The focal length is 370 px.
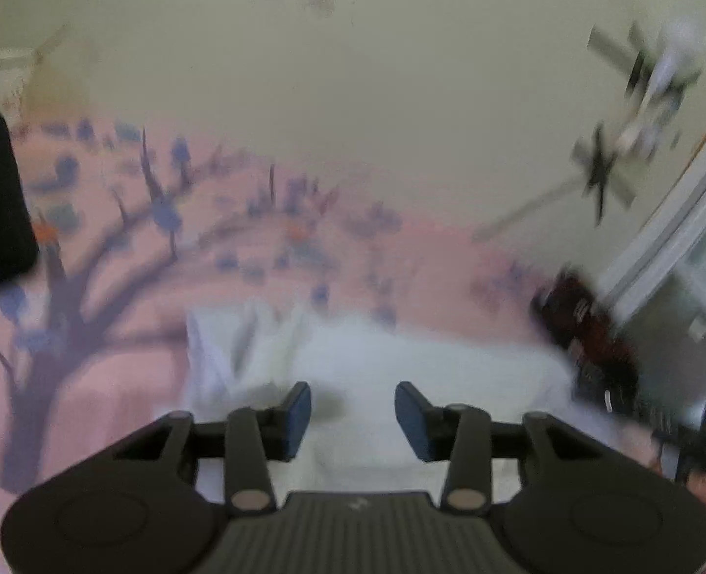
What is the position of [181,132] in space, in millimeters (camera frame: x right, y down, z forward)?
(-200, -183, 368)

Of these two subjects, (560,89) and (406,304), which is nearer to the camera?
(406,304)

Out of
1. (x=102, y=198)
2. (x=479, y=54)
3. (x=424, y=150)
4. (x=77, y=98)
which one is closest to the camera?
(x=102, y=198)

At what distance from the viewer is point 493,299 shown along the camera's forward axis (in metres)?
0.48

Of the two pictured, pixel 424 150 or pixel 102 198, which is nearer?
pixel 102 198

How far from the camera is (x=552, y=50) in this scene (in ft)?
1.18

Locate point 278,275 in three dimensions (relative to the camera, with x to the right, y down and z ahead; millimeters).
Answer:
(-60, -10, 290)

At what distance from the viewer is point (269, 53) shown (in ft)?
1.08

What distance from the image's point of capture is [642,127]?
1.312 ft

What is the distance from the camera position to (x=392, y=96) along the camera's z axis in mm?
391

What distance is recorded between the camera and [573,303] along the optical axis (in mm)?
464

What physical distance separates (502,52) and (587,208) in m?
0.34

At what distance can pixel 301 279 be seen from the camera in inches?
11.81

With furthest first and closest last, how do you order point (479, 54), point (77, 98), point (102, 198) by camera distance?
point (479, 54)
point (77, 98)
point (102, 198)

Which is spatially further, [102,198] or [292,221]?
[292,221]

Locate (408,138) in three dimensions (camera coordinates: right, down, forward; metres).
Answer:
(0.070, -0.188, 0.433)

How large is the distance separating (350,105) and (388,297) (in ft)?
0.75

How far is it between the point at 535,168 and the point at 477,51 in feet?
0.69

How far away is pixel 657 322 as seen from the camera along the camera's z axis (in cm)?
56.3

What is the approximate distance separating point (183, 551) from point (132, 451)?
1.61 inches

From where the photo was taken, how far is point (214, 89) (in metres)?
0.34

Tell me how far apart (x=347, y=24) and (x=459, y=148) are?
22.1cm

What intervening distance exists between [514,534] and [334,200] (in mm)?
442
